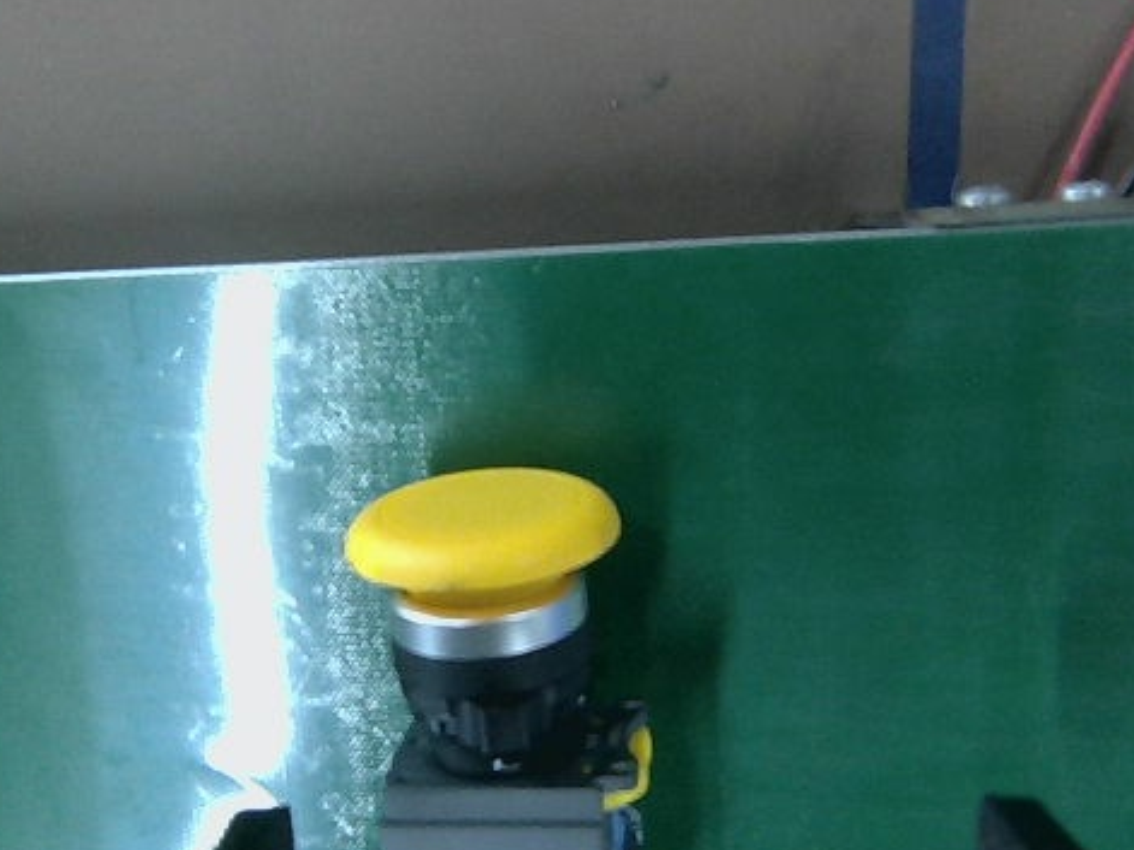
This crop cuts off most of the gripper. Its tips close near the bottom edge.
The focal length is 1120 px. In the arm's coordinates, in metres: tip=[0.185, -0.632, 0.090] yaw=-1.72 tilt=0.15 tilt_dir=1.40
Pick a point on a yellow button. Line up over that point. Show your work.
Yellow button: at (485, 542)
Spot straight below the gripper: (628, 827)
Gap right in the image ≈ -0.019 m
Gap up in the image ≈ 0.042 m
Image right, in the arm's axes = (cos(yaw), sin(yaw)) = (cos(-1.72), sin(-1.72)) = (-0.149, -0.989)
Image up, in the arm's axes = (-sin(yaw), cos(yaw)) = (0.989, -0.149)
Move = gap right × image right + gap up × image up = -0.019 × (-0.149, -0.989) + 0.042 × (0.989, -0.149) = (0.044, 0.013) m
New position = tip + move = (0.185, -0.632) + (0.044, 0.013) = (0.229, -0.619) m
Length of the move = √(0.044² + 0.013²) = 0.046 m
Lined up already (within 0.02 m)? 0.046 ≥ 0.02, so no
